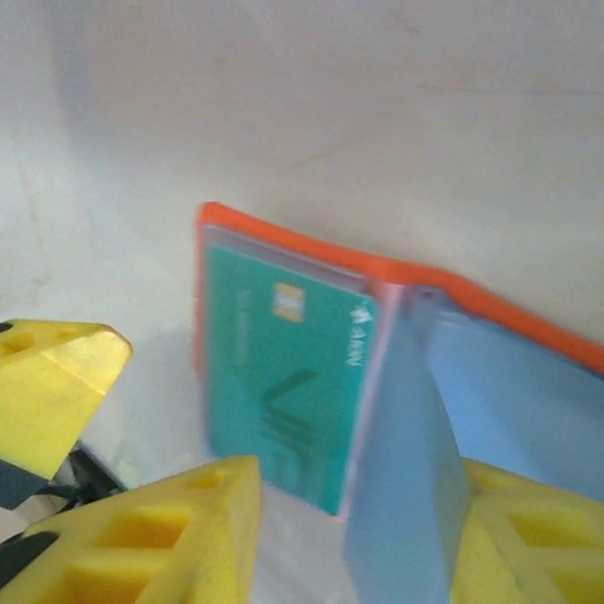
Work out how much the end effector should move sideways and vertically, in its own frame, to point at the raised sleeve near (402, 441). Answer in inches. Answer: right 0.6 inches / down 1.0 inches
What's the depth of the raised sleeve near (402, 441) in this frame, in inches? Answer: around 5.5 inches
